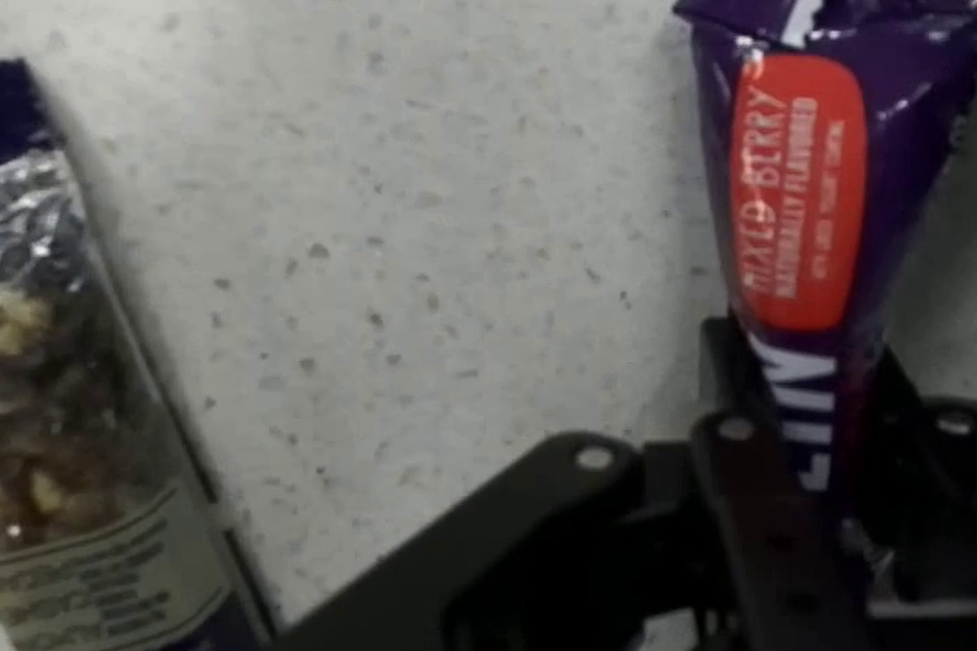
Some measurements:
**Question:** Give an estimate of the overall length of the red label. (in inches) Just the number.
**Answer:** 1.4

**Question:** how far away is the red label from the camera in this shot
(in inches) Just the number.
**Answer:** 4.9

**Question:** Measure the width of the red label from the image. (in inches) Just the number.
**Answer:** 0.7

